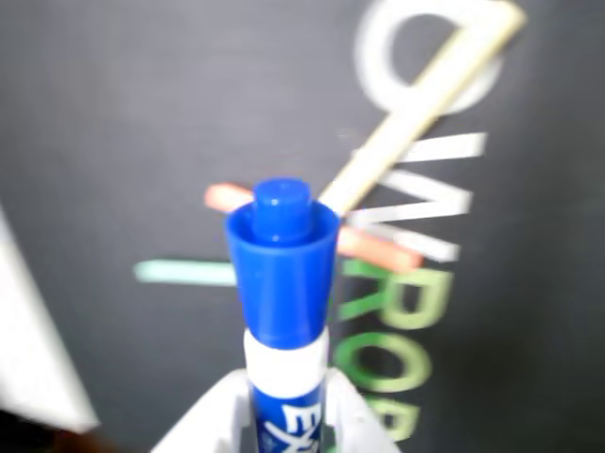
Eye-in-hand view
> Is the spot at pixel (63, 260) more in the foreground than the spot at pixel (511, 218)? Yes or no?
no
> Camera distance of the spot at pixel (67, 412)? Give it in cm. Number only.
24.5
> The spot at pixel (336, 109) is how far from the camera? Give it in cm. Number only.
11.4
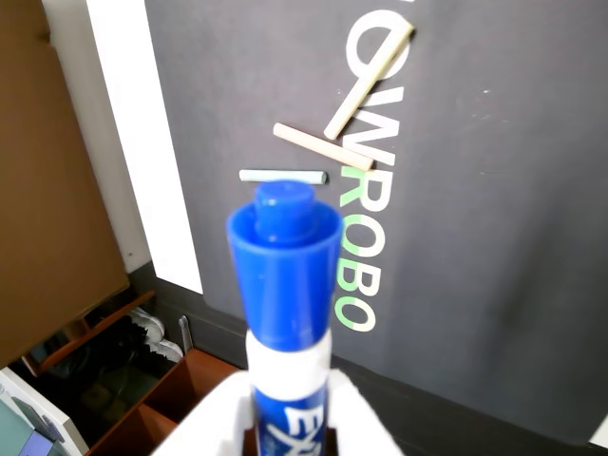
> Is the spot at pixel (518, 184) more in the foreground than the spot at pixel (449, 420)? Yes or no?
yes
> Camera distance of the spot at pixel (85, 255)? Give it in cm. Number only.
44.2
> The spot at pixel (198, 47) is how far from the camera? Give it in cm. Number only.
26.2
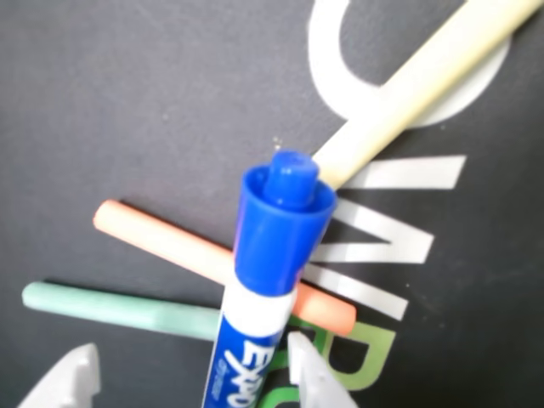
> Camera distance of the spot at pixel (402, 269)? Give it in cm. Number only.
8.2
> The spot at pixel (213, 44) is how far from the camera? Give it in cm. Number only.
6.9
